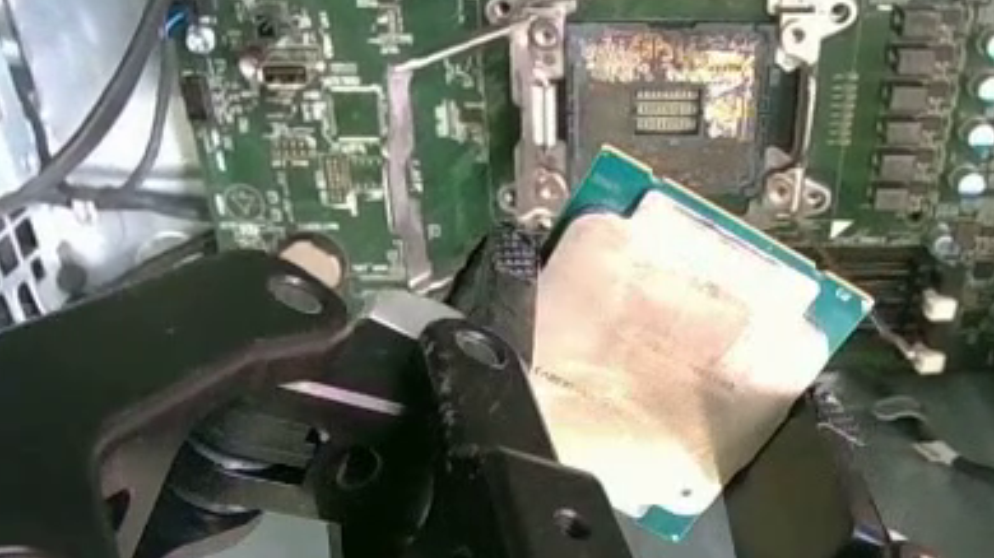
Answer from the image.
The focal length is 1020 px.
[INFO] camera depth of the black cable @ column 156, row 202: 13.1 inches.
